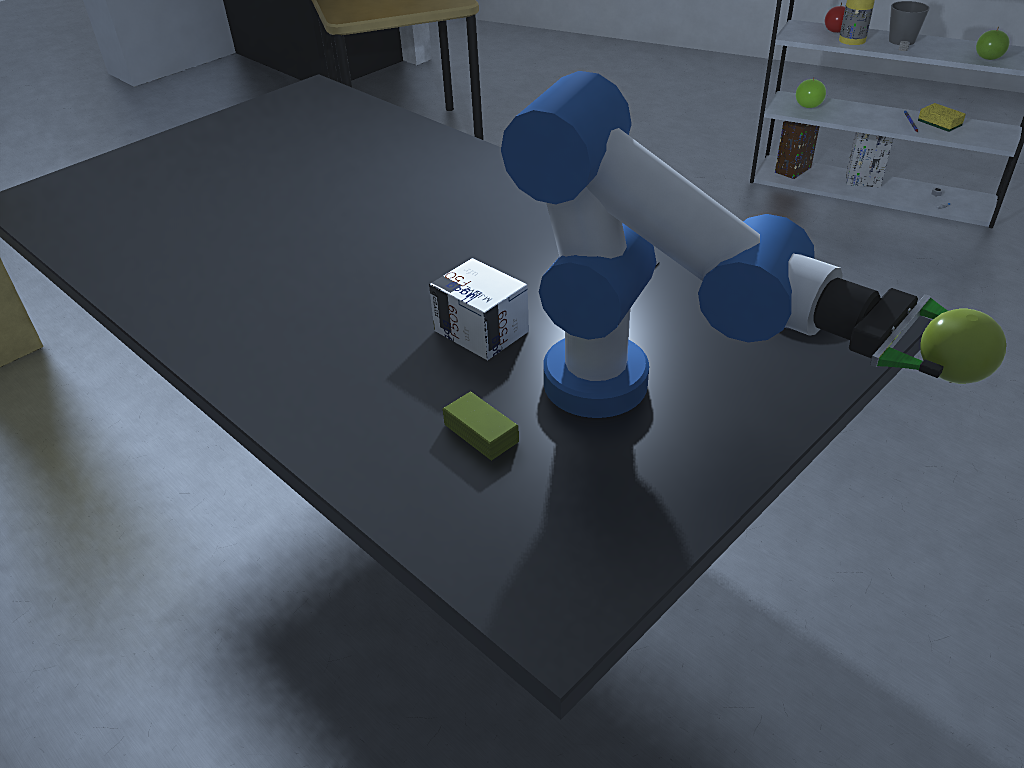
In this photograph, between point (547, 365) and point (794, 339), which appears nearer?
point (547, 365)

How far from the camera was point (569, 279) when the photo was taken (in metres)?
0.845

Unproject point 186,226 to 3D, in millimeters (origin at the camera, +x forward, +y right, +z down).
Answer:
(1290, -479, -232)

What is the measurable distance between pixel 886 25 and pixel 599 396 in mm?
2756

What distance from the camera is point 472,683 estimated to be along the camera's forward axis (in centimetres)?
137.7

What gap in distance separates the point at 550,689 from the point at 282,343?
560 millimetres

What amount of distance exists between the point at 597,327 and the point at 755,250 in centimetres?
16.5

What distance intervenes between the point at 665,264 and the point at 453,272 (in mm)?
300

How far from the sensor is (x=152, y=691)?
4.555 ft

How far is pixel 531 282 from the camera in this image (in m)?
1.143

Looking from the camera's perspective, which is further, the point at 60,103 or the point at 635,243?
the point at 60,103

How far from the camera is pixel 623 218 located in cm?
81.7

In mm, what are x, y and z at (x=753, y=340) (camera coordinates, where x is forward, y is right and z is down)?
(844, 233, -42)

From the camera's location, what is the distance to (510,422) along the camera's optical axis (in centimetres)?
90.4

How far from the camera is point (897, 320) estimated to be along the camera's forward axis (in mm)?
771

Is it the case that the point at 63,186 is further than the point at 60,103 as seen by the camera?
No

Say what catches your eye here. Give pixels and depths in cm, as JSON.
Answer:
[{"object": "box", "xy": [480, 308], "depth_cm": 98.4}]

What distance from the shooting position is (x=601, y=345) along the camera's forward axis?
0.903 meters
